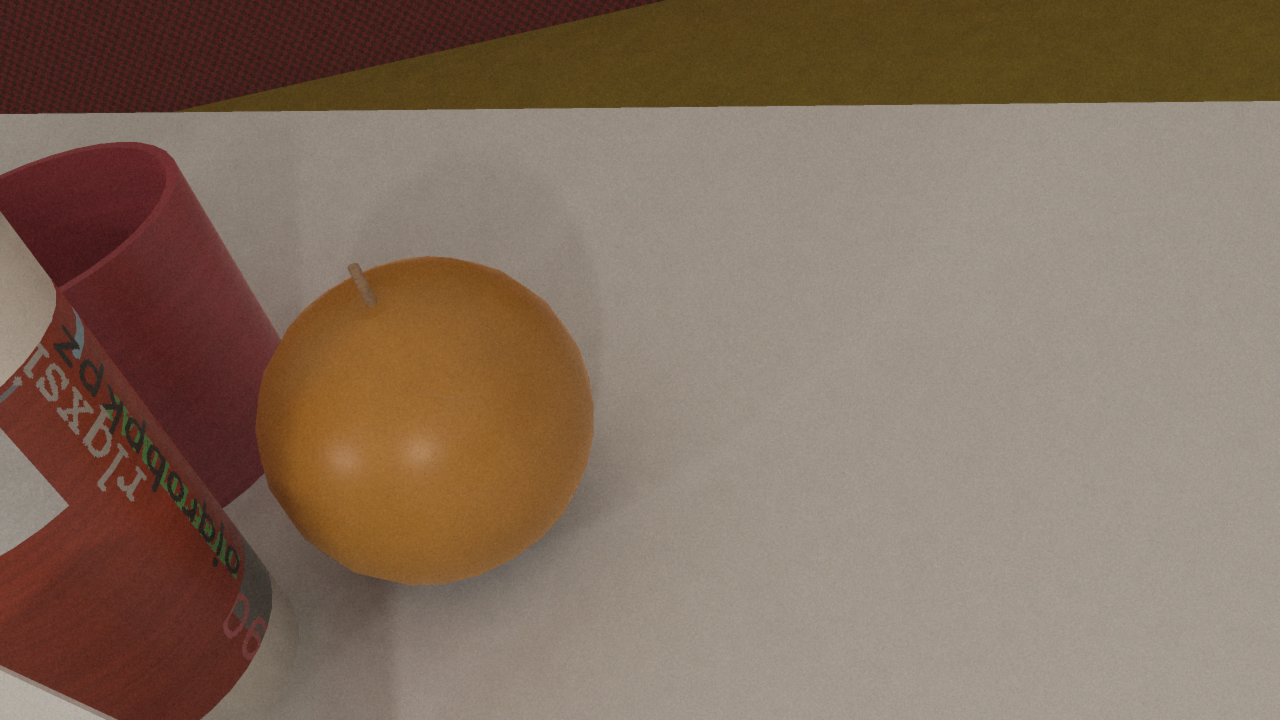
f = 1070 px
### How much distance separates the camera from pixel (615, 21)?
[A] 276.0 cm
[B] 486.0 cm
[A] 276.0 cm

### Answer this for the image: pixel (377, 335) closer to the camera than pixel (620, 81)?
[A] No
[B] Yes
[B] Yes

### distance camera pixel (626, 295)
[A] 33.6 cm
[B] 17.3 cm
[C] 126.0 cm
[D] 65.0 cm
[A] 33.6 cm

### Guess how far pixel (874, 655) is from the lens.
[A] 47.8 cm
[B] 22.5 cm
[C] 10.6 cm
[B] 22.5 cm

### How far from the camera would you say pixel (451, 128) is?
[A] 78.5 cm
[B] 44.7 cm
[B] 44.7 cm

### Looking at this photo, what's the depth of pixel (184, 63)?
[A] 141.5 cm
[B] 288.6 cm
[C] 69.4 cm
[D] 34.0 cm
[B] 288.6 cm

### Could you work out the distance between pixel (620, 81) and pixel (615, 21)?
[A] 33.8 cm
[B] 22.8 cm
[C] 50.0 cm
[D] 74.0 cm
[A] 33.8 cm

